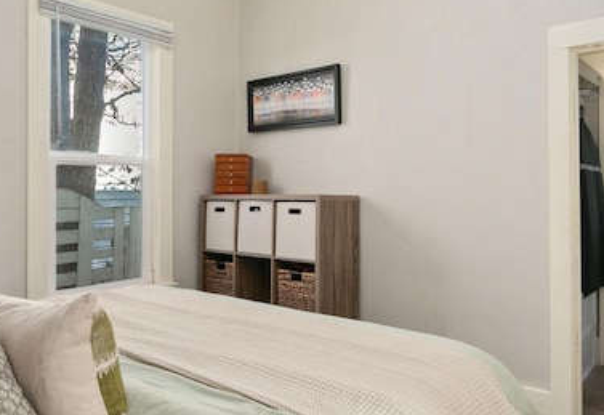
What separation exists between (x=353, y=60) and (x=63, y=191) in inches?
73.8

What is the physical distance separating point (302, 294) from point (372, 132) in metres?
1.06

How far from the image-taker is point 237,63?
3790 millimetres

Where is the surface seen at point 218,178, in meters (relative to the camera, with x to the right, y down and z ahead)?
(-0.57, -0.20, 3.54)

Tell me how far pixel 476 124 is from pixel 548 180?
483 millimetres

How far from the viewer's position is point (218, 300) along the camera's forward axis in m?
2.18

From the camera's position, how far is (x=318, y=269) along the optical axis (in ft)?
9.31

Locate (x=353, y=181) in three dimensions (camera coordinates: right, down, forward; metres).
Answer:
(0.33, -0.16, 3.13)

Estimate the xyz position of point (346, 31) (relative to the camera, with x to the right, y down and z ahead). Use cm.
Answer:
(29, -111, 314)

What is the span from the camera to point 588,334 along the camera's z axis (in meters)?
3.07

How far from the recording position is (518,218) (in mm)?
2458

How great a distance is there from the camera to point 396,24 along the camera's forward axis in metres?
2.90

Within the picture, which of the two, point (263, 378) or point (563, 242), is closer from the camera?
point (263, 378)

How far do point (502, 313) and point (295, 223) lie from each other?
1.25m

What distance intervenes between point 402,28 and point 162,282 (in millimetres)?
2187

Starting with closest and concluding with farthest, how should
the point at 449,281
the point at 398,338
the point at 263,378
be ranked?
the point at 263,378
the point at 398,338
the point at 449,281

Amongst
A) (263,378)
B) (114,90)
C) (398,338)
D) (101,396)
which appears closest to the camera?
(101,396)

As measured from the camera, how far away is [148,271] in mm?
3347

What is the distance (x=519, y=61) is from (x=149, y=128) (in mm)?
2289

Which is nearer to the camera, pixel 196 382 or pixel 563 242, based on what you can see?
pixel 196 382

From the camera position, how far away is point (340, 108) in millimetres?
3159

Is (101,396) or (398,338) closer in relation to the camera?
(101,396)

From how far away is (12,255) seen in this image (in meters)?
2.74
